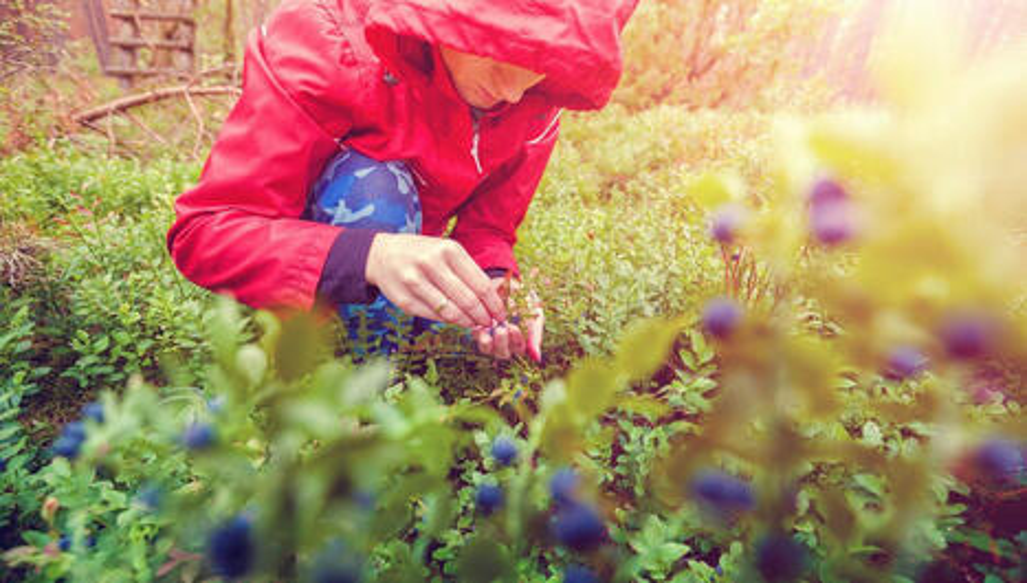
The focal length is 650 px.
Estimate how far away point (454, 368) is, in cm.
88.6
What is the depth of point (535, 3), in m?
0.721
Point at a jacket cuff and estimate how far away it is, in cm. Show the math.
Location: (348, 269)
Edges: (339, 302), (357, 229)
Size in pixels = √((357 − 339)² + (302 − 229)²) = 75 px
Real size ≈ 9.0 cm
Depth = focal length × real size / size in pixels = 650 × 9.0 / 75 = 78.0 cm
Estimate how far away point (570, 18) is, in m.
0.729
